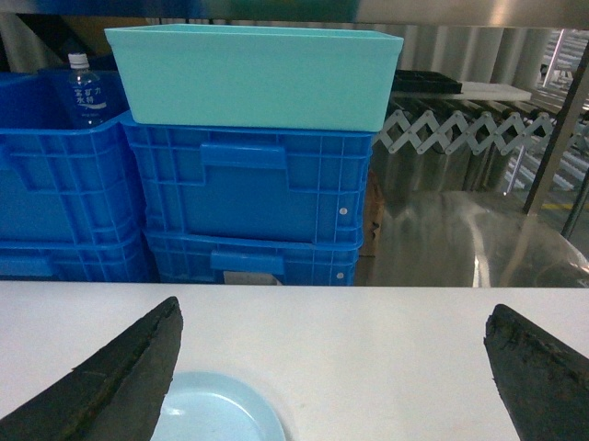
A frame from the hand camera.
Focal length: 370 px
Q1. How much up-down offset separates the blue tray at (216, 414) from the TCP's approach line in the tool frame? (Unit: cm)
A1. 25.1 down

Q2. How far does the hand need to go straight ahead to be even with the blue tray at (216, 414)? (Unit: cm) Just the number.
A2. 13.2

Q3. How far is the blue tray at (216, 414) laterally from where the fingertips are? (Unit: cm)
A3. 9.1 to the left

